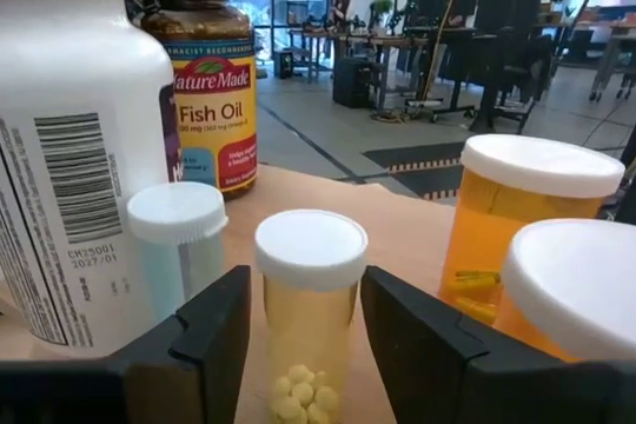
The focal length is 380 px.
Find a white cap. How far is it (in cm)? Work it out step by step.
Location: (312, 242)
Endpoints: (256, 250), (365, 250)
Apparent span = 365 − 256 = 109 px
Actual span ≈ 2.6 cm
Depth = focal length × actual span ÷ apparent span = 380 × 2.6 ÷ 109 = 9.1 cm
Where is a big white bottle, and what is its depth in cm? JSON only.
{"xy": [50, 77], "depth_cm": 9.3}
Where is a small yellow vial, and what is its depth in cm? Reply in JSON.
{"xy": [534, 178], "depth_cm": 11.3}
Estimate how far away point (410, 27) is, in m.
4.101
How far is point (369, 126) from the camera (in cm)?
399.3
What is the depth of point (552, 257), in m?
0.073
